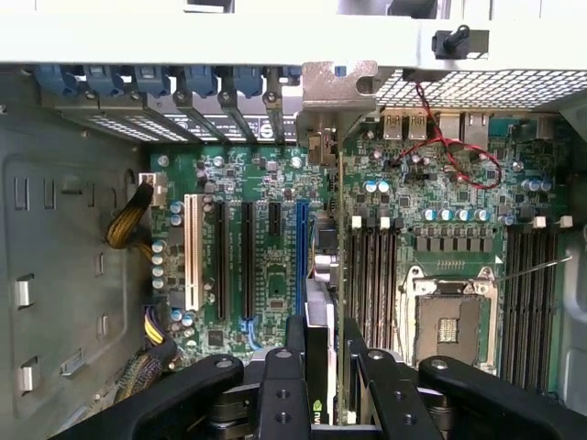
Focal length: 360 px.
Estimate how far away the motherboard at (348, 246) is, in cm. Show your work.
Physical span: about 30.6 cm
Endpoints: (153, 246), (556, 246)
Span in pixels = 556 - 153 = 403 px
Depth = focal length * physical span / span in pixels = 360 * 30.6 / 403 = 27.3 cm
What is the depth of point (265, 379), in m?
0.09
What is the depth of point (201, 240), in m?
0.27
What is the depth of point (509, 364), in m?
0.28
